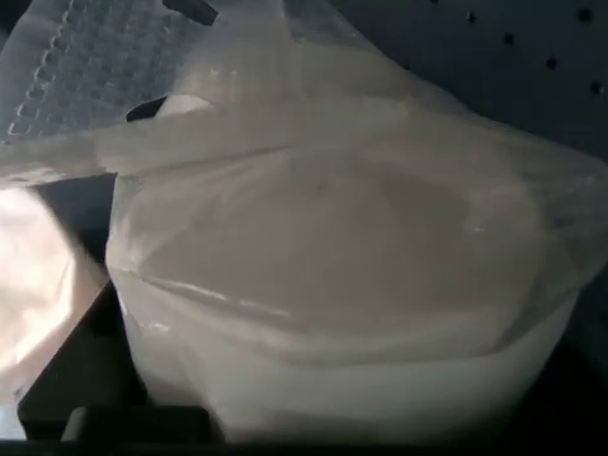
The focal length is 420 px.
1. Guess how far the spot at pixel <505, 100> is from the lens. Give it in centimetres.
23.9
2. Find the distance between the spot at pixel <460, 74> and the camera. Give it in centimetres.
25.0
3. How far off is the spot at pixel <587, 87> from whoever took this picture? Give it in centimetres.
20.7
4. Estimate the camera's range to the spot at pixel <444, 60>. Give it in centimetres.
25.3
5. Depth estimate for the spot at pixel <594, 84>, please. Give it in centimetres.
20.7
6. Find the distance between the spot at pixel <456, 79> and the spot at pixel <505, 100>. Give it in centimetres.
3.1
